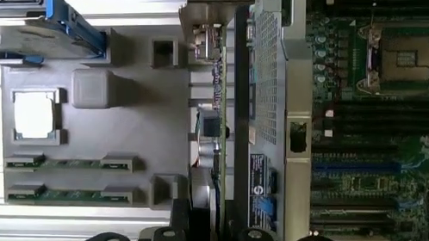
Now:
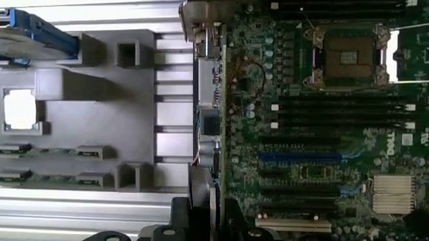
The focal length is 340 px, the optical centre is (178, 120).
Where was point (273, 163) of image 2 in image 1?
[323, 173]
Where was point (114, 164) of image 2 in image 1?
[144, 178]
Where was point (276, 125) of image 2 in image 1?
[330, 133]
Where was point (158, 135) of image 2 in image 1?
[192, 144]
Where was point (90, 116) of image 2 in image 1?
[114, 123]
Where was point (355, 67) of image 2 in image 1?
[413, 69]
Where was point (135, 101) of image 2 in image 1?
[166, 105]
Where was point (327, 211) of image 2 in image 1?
[382, 225]
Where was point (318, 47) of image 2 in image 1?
[374, 47]
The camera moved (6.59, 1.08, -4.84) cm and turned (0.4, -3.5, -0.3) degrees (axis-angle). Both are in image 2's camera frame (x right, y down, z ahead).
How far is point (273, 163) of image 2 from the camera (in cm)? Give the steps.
Match in image 1: (323, 173)
Lens distortion: small
Corrected for the turn = (323, 173) rotated by (-0.4, 3.5, 0.3) degrees = (348, 178)
Parallax in x = 348 - 273 = 75 px
Pixels from centre = 348 - 178 = 170 px
Depth = (focal length × move right - pixels from centre × move ahead) / parallax = (340 × 6.59 - 170 × (-4.84)) / 75 = (2240.6 - (-822.8)) / 75 = 3063.4 / 75 = 40.8 cm
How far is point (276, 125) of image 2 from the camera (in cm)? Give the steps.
Match in image 1: (330, 133)
Lens distortion: small
Corrected for the turn = (330, 133) rotated by (-0.4, 3.5, 0.3) degrees = (356, 137)
Parallax in x = 356 - 276 = 80 px
Pixels from centre = 356 - 178 = 178 px
Depth = (focal length × move right - pixels from centre × move ahead) / parallax = (340 × 6.59 - 178 × (-4.84)) / 80 = (2240.6 - (-861.52)) / 80 = 3102.12 / 80 = 38.8 cm
